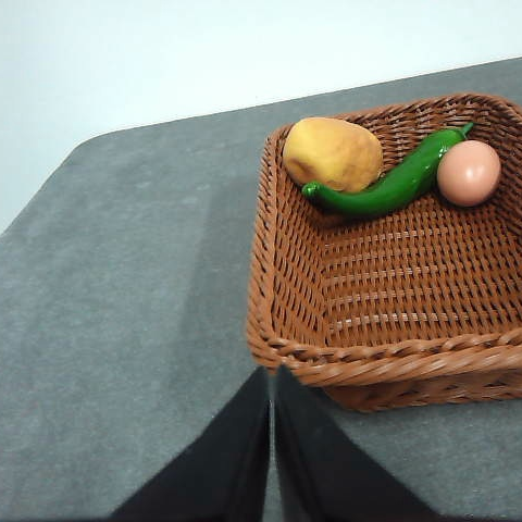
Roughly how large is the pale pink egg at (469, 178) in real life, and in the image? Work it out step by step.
Actual span ≈ 5.0 cm
Opposite edges: (469, 140), (469, 206)
Apparent span = 206 - 140 = 66 px
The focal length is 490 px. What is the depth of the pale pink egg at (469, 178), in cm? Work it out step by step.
Distance = focal length · actual span / apparent span = 490 · 5.0 / 66 = 37.1 cm
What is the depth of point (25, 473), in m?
0.252
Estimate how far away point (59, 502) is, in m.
0.235
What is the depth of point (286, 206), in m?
0.328
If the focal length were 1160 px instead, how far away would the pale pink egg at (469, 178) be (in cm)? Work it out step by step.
Distance = focal length · actual span / apparent span = 1160 · 5.0 / 66 = 87.9 cm
